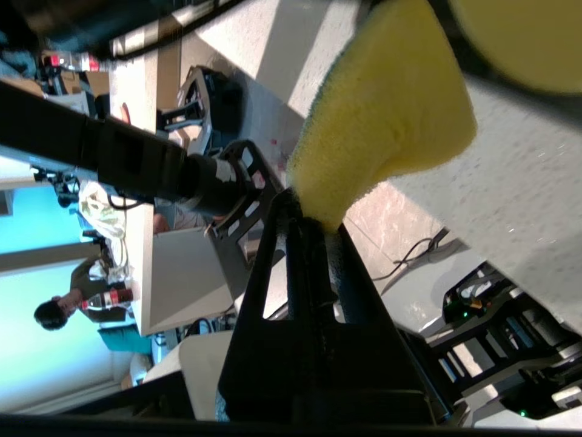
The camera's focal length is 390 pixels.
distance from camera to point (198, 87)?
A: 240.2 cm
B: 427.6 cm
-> A: 240.2 cm
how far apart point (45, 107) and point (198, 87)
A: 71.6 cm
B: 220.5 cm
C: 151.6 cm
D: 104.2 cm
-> B: 220.5 cm
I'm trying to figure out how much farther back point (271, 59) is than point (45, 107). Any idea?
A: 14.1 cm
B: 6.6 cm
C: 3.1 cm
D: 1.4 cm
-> A: 14.1 cm
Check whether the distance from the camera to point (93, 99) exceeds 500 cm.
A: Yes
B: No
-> B: No
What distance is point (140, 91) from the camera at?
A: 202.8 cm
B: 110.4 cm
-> B: 110.4 cm
